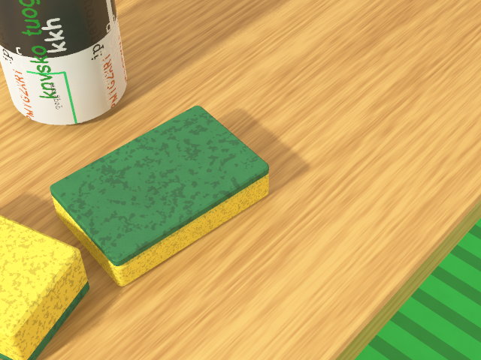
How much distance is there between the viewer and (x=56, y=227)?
1.480ft

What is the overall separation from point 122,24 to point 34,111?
11.3 cm

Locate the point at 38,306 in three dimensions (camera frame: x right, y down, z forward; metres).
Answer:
(-0.094, 0.059, 0.380)

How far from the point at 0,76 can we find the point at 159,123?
11.8cm

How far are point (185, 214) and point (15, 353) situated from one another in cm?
10.8

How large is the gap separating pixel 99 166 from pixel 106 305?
7.9 cm

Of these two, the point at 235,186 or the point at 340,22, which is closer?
the point at 235,186

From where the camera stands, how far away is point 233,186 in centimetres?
43.7

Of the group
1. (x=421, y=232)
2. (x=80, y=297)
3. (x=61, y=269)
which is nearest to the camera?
(x=61, y=269)

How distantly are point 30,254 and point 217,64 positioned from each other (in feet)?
0.672

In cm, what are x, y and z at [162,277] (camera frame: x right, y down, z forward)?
(-4.1, 5.1, 42.8)

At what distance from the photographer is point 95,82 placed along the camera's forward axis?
0.483 meters

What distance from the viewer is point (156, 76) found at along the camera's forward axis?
1.756 feet

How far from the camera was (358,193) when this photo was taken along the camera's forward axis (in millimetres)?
465

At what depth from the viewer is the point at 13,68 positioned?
0.473 m

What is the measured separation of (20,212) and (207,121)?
0.118m

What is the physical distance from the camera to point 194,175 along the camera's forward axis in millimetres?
443

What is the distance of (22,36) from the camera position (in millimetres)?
448

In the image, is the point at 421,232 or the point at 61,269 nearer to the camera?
the point at 61,269

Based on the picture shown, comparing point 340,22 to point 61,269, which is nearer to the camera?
point 61,269

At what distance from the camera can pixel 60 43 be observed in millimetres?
452

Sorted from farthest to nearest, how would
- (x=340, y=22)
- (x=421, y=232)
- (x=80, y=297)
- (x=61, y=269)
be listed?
(x=340, y=22) > (x=421, y=232) > (x=80, y=297) > (x=61, y=269)

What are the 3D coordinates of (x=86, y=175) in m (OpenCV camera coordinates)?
(-0.084, -0.003, 0.444)
